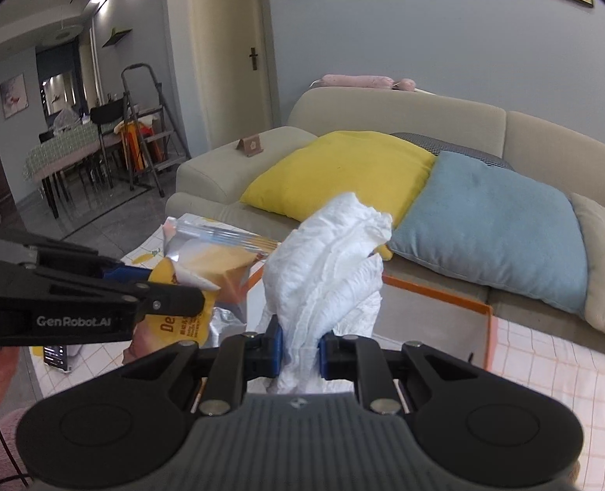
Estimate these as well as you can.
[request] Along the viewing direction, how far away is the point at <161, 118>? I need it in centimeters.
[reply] around 208.7 cm
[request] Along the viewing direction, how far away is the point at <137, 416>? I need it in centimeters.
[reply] around 4.5 cm
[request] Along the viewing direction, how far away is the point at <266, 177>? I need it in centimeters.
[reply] around 72.3 cm
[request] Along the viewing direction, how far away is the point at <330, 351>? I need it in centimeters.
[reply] around 9.5 cm
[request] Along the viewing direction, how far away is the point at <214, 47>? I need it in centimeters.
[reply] around 202.7 cm
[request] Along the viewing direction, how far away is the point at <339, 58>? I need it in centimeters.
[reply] around 121.7 cm
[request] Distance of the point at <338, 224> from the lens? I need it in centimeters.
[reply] around 12.7 cm
